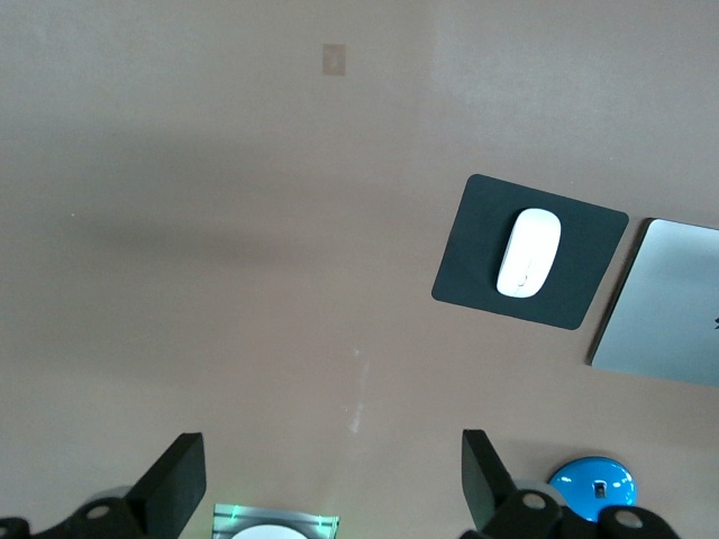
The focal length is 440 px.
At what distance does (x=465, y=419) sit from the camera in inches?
24.47

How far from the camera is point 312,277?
538mm

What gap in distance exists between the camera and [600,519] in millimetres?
97

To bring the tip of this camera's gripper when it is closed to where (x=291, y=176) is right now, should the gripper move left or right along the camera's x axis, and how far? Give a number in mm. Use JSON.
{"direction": "left", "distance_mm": 71}

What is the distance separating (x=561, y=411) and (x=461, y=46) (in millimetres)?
501

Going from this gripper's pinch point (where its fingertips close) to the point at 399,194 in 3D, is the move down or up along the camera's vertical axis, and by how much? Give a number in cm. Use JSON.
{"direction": "up", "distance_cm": 15.5}

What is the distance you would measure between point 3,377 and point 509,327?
674 millimetres

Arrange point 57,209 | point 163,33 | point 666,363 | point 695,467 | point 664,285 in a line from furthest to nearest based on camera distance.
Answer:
point 695,467 → point 666,363 → point 664,285 → point 57,209 → point 163,33

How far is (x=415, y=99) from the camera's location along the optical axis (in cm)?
47.0

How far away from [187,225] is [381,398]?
1.115ft

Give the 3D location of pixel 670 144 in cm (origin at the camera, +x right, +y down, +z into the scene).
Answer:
(35.2, -14.9, 49.5)

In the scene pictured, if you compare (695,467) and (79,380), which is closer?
(79,380)

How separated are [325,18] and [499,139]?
22.6cm

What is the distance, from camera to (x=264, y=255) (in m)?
0.526

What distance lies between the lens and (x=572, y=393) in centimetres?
61.1

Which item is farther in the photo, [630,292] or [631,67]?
[630,292]

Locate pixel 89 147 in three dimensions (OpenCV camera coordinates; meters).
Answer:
(-0.302, -0.140, 0.476)

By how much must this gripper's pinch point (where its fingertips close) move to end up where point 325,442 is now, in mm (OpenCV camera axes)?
(-44, 182, 465)

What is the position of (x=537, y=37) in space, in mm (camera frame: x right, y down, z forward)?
(183, -248, 452)

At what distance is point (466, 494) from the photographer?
140 mm

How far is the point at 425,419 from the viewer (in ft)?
2.033

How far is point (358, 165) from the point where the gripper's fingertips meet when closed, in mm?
377

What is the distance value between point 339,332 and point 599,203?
1.164ft

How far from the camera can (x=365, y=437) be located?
628 millimetres

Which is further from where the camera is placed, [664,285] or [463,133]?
[664,285]

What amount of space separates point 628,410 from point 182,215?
662 mm

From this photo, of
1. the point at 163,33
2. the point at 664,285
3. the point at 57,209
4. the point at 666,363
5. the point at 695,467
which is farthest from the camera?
the point at 695,467
